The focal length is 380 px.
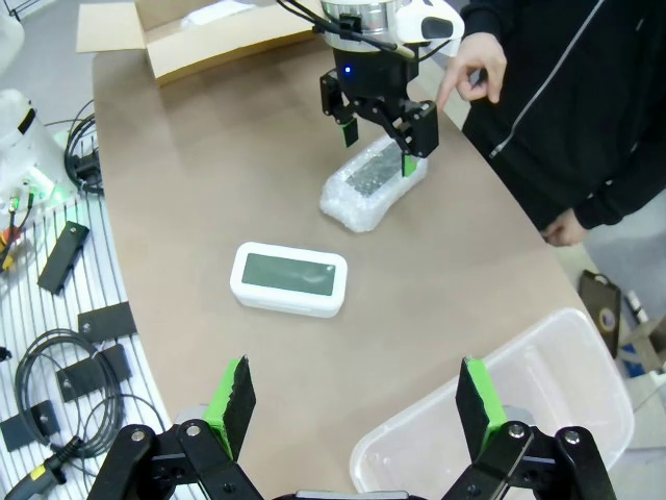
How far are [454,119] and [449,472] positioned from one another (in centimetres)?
184.0

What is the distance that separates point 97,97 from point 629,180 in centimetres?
101.0

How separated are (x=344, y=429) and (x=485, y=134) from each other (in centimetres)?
60.1

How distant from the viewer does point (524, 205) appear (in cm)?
69.2

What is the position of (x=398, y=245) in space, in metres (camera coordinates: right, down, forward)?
(0.091, -0.019, 0.522)

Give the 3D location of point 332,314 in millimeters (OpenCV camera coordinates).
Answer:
(0, 65, 446)

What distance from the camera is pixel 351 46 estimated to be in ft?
0.986

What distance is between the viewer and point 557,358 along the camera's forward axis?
1.471 feet

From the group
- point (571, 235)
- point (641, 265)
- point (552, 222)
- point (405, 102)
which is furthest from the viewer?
point (641, 265)

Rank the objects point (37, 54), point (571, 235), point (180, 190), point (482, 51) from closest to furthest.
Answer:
point (482, 51)
point (180, 190)
point (571, 235)
point (37, 54)

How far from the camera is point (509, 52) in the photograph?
552 millimetres

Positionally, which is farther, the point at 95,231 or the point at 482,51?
the point at 95,231

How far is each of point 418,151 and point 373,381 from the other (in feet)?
0.896

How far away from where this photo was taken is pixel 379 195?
0.492 metres

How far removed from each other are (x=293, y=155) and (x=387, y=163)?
5.93 inches

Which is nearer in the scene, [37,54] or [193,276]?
[193,276]

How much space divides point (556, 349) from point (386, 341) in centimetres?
24.0

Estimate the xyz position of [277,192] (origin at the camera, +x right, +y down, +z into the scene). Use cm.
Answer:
(-8.1, -9.7, 54.4)

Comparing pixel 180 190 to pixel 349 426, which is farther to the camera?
pixel 180 190

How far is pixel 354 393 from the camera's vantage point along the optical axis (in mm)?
436

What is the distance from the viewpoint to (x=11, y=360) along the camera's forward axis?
527 mm

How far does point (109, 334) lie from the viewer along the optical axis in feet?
1.854

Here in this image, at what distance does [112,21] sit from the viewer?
0.553 meters
